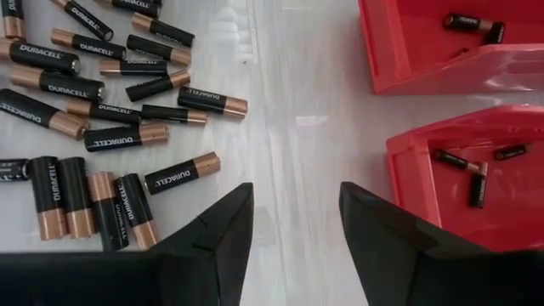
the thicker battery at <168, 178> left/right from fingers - Left 76 mm
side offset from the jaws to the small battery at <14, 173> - Left 159 mm
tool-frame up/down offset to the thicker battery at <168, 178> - Down 23 mm
